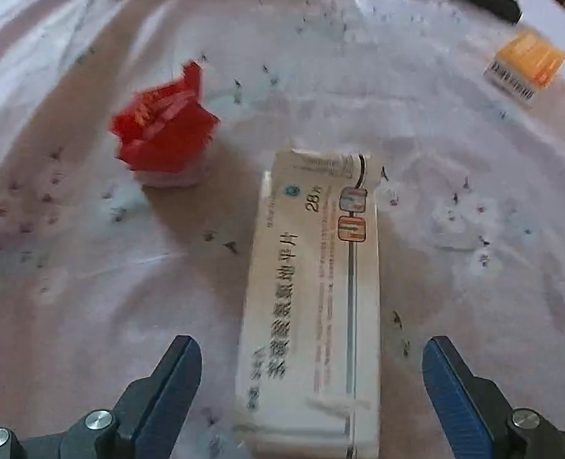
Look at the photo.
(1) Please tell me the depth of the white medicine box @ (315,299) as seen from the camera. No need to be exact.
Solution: 14 cm.
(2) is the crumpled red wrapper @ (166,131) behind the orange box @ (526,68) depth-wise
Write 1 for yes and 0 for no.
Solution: 0
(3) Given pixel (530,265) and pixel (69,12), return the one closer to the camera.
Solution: Pixel (530,265).
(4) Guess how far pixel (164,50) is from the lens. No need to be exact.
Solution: 23 cm.
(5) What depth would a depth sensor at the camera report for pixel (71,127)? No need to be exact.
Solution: 19 cm.
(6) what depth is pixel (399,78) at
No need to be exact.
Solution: 23 cm.
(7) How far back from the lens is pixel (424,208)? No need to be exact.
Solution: 18 cm.
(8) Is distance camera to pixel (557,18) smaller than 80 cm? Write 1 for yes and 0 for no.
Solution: 1
